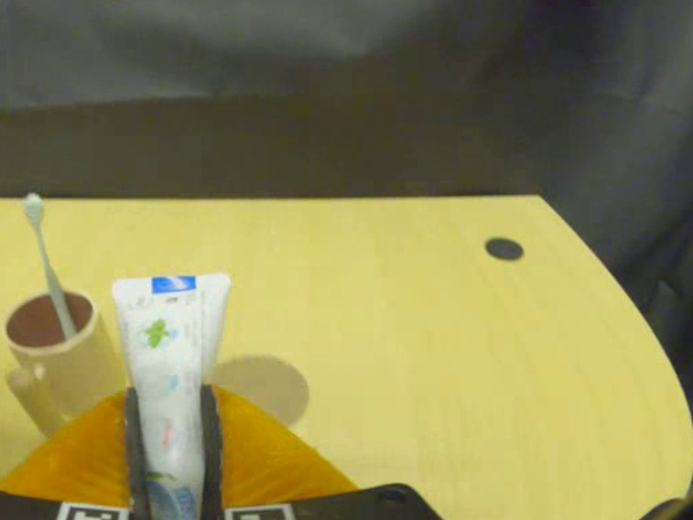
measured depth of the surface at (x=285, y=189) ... 636 millimeters
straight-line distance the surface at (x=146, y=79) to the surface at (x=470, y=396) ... 575 millimeters
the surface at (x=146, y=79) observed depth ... 514 millimeters
